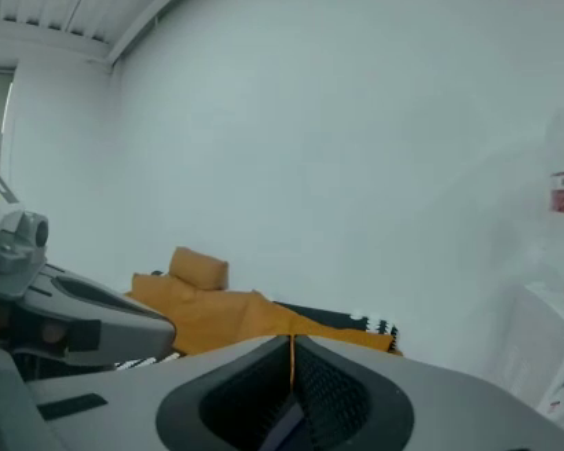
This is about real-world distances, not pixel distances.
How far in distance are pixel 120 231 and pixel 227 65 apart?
1.547 meters

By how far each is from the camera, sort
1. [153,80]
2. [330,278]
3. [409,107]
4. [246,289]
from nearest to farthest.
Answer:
[409,107] → [330,278] → [246,289] → [153,80]

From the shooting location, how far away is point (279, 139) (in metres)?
0.803

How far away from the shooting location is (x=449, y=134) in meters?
0.501

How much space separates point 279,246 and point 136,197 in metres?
1.225

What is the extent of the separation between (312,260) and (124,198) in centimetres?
162.2

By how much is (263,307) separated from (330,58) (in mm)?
961

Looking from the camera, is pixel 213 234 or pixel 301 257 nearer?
pixel 301 257

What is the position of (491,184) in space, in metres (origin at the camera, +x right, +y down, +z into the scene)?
(0.630, -0.130, 0.449)

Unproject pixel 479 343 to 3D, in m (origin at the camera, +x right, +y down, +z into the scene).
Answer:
(0.677, 0.410, 0.477)

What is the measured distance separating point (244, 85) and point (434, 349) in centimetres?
134.5

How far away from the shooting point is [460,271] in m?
0.519

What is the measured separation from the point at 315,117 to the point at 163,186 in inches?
39.49

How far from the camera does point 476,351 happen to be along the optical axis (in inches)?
18.90

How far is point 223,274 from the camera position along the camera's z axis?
0.984m

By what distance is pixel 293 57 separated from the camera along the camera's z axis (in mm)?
732

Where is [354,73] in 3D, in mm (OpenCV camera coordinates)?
(248, -549, 626)

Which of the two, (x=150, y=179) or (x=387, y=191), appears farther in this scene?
(x=150, y=179)

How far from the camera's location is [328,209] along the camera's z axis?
73.4cm

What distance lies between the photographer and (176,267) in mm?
1018

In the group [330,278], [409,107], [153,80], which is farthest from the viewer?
[153,80]

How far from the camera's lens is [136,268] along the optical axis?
1430 mm
